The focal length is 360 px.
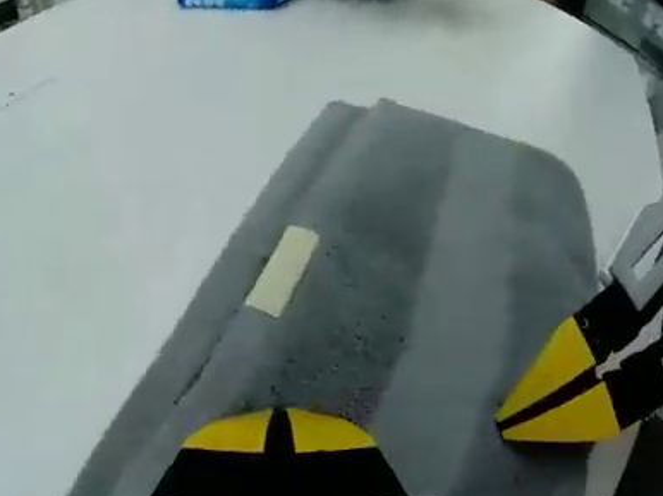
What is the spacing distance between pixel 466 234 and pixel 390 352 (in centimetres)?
8.0

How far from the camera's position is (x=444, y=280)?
0.528 feet

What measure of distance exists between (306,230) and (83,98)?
0.843ft

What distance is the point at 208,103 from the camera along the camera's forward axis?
24.6 cm

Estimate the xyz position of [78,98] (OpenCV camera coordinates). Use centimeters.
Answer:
(-22.3, -14.1, 25.2)

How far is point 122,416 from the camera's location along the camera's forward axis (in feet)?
0.366

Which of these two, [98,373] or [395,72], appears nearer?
[98,373]

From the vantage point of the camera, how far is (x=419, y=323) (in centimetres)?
14.6

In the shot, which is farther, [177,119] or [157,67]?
[157,67]

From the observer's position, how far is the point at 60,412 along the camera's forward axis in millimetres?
107

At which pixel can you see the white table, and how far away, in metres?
(33,237), 0.157 metres

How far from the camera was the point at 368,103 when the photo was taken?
0.864 feet

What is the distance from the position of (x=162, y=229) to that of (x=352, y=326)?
0.350ft

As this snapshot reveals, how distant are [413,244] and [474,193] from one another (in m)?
0.063

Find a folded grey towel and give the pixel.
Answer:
(426,237)

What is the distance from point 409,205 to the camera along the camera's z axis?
0.609ft

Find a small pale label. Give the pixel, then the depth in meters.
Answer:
[280, 268], 0.153 meters

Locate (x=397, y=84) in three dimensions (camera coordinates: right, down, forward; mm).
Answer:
(61, -140, 290)

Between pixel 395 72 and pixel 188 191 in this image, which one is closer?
pixel 188 191

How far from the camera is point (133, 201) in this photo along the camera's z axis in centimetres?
18.0
